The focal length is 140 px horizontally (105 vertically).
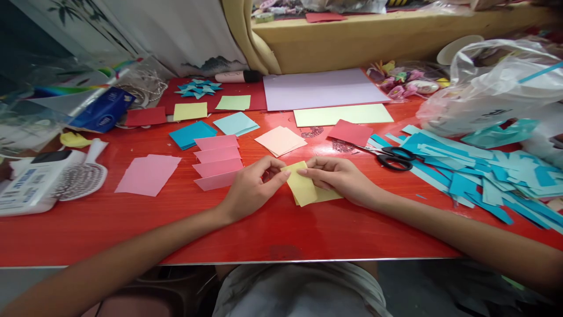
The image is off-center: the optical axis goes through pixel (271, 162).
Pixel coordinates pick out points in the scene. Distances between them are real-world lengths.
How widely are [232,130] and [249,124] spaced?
0.140 ft

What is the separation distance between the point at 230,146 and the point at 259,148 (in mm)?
58

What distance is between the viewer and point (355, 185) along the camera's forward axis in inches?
6.39

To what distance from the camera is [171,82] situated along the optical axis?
417 millimetres

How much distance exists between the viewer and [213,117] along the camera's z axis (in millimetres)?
340

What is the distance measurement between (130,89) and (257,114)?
359mm

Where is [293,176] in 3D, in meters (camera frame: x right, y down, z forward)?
(0.031, 0.026, 0.192)

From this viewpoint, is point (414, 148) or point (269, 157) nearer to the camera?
point (269, 157)

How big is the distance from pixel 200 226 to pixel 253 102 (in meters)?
0.369

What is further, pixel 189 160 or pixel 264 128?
pixel 264 128

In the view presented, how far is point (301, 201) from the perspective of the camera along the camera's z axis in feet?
0.615

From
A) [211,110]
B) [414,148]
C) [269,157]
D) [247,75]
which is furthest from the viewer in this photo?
[247,75]

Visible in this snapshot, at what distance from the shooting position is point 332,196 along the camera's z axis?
8.52 inches

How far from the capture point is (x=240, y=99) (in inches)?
14.71

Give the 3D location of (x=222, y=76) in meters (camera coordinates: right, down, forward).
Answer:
(-0.142, -0.330, 0.406)

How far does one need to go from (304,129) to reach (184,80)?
0.425 metres

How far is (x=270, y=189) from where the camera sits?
0.534ft

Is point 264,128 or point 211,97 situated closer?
point 264,128

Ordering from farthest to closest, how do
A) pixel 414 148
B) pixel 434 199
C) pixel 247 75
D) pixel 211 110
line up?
pixel 247 75 > pixel 211 110 > pixel 414 148 > pixel 434 199

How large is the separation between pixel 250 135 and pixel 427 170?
32.9cm

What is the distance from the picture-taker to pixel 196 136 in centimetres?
30.2

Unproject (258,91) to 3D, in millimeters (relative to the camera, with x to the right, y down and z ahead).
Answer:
(-36, -262, 389)

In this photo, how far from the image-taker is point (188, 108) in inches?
13.83
